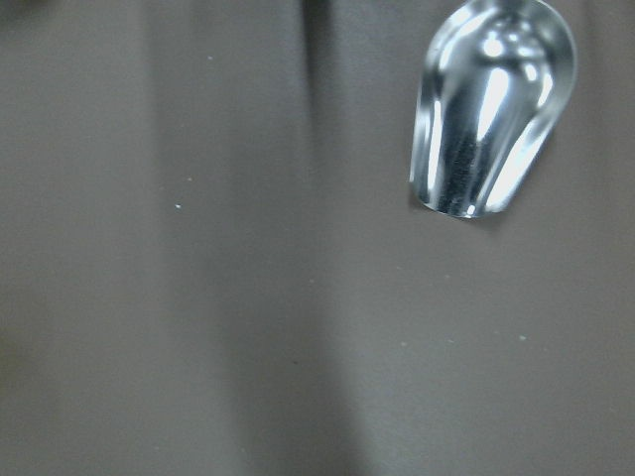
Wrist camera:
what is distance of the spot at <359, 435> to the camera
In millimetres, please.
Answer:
346 mm.
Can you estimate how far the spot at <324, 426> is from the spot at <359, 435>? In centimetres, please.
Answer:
2.7 cm.
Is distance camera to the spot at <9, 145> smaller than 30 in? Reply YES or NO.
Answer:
YES.
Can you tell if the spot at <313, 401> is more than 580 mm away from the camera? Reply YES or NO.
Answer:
NO.
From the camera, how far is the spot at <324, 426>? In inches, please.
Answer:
13.7 in.
